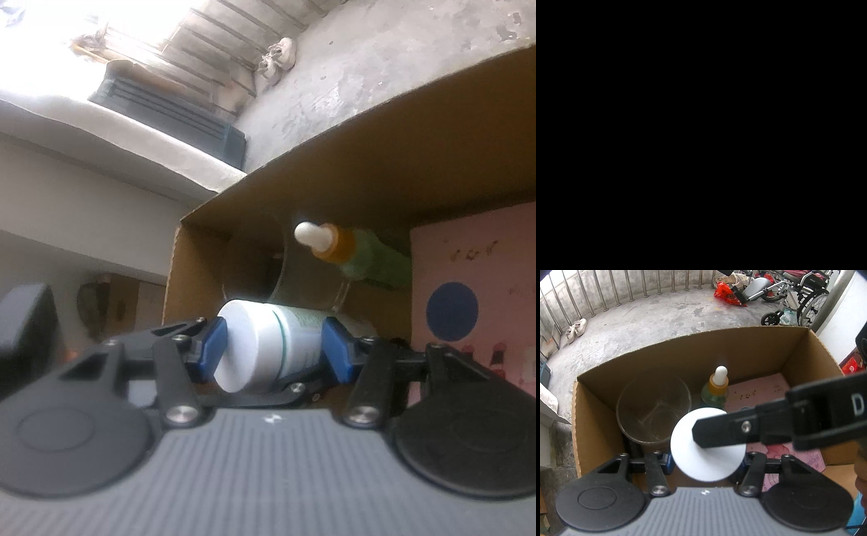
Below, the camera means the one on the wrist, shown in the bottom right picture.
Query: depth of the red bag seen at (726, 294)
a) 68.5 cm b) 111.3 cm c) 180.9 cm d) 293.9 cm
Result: b) 111.3 cm
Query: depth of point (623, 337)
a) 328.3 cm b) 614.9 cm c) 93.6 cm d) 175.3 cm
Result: c) 93.6 cm
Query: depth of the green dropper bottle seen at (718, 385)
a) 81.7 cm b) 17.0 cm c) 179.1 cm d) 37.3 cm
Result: b) 17.0 cm
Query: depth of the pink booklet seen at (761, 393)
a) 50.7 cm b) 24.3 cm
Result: b) 24.3 cm
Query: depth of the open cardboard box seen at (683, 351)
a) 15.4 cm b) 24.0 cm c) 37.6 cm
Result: a) 15.4 cm
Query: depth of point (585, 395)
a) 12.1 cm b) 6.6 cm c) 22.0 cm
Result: a) 12.1 cm
